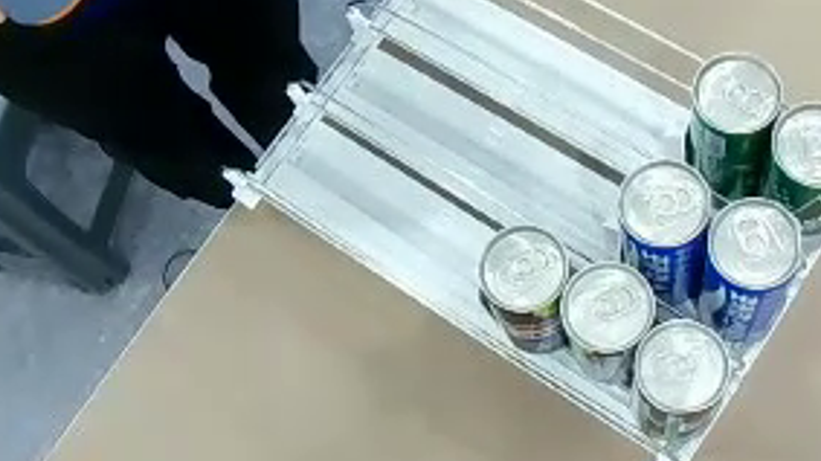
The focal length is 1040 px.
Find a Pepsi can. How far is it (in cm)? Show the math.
Pixel: (752, 253)
Endpoints: (707, 266), (794, 279)
Size in pixels = sqrt((794 - 707)^2 + (279 - 266)^2) = 88 px
Physical size ≈ 4.8 cm
Distance = focal length * physical size / size in pixels = 1040 * 4.8 / 88 = 56.7 cm
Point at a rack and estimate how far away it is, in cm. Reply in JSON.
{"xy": [488, 102], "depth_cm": 75.4}
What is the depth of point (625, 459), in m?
0.65
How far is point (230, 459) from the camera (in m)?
0.71
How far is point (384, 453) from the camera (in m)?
0.69
